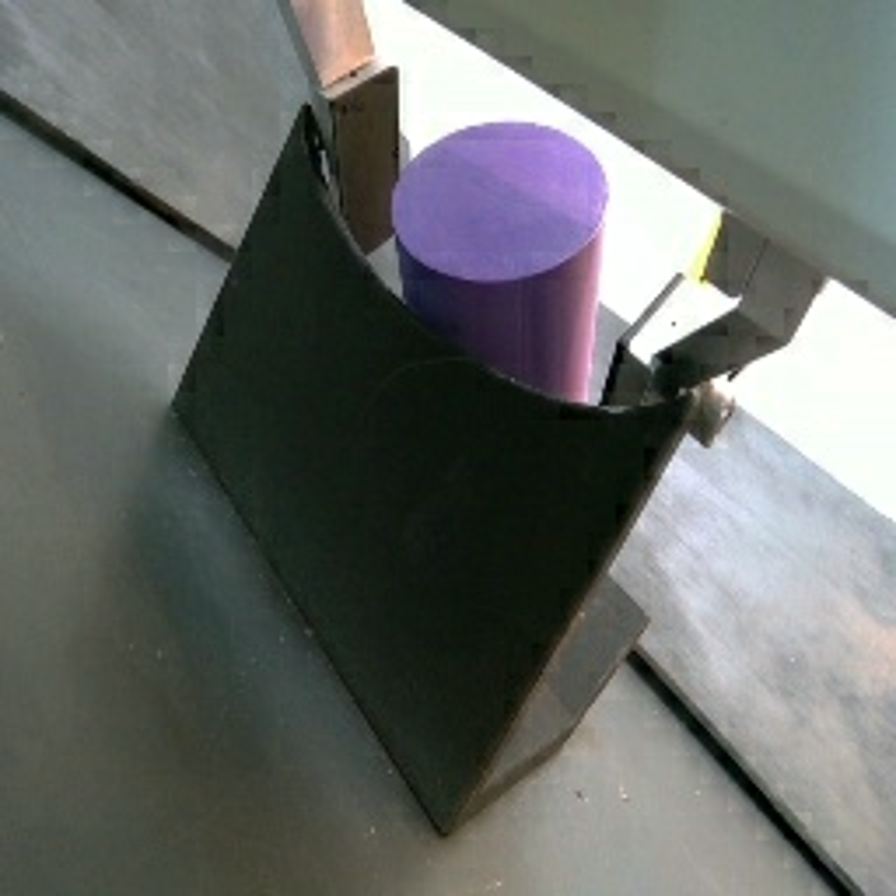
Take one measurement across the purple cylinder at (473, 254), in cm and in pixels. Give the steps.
True span ≈ 4.3 cm
Endpoints: (399, 248), (598, 266)
Span in the image = √((598 - 399)² + (266 - 248)²) = 200 px
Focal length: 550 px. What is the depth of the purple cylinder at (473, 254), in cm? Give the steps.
Depth = focal length × true span / span in the image = 550 × 4.3 / 200 = 11.8 cm
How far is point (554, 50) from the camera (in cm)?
7.3
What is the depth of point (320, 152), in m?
0.147
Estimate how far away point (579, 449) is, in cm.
9.9
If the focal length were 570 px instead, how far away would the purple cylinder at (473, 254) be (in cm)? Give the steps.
Depth = focal length × true span / span in the image = 570 × 4.3 / 200 = 12.3 cm
